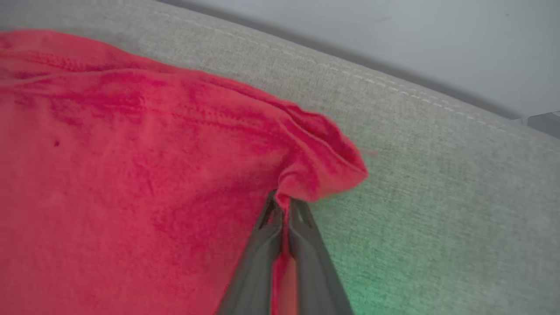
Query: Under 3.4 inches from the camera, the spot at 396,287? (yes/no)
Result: no
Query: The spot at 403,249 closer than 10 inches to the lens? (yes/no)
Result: yes
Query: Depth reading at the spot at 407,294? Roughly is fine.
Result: 5 inches
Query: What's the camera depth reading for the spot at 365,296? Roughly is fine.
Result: 5 inches
